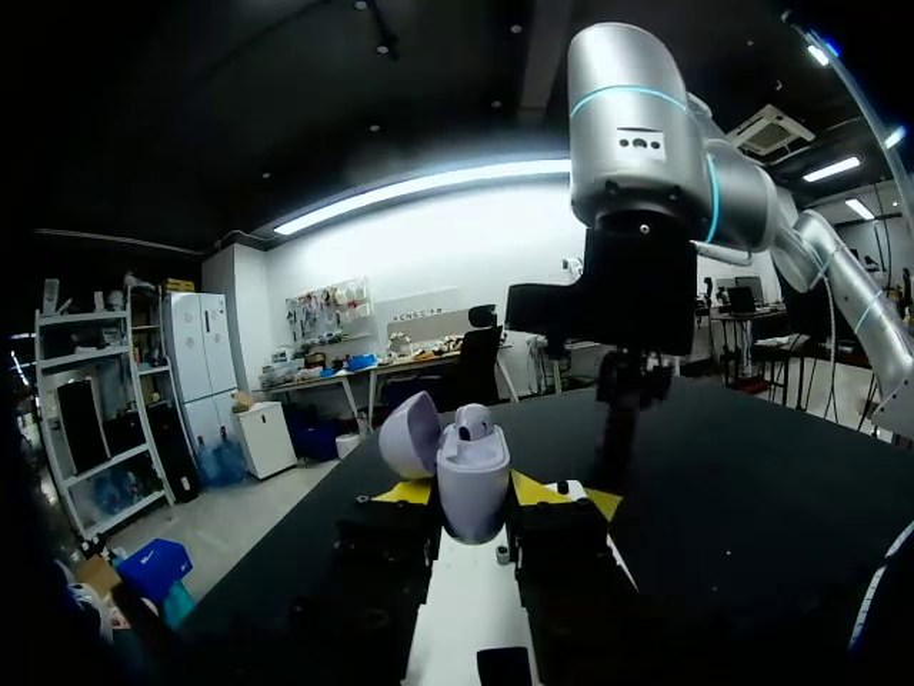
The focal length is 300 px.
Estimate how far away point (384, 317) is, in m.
3.086
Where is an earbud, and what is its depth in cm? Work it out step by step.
Position in the image: (474, 418)
Endpoints: (468, 404), (477, 439)
Apparent span = √((477 − 468)² + (439 − 404)²) = 36 px
Actual span ≈ 1.3 cm
Depth = focal length × actual span / apparent span = 300 × 1.3 / 36 = 10.8 cm
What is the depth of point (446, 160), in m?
2.506
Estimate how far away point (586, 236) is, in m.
0.147
